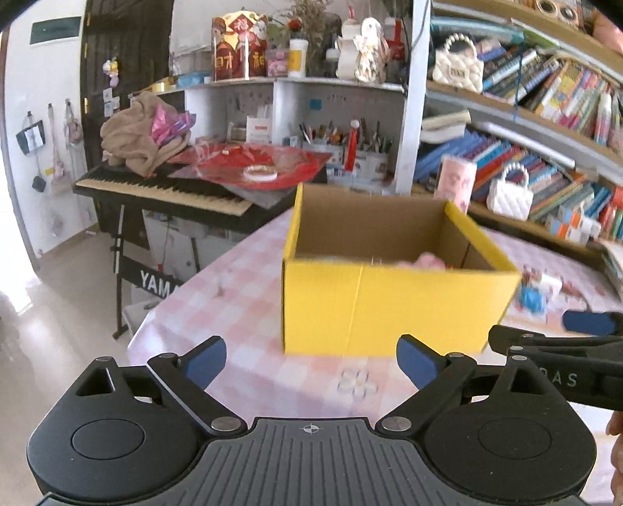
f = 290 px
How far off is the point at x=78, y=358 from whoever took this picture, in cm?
103.1
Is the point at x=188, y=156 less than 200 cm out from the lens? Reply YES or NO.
YES
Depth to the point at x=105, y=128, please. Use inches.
31.3
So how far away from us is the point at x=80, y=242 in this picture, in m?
1.855
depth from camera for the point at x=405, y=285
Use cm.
24.4
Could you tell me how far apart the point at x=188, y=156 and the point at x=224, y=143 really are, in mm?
127
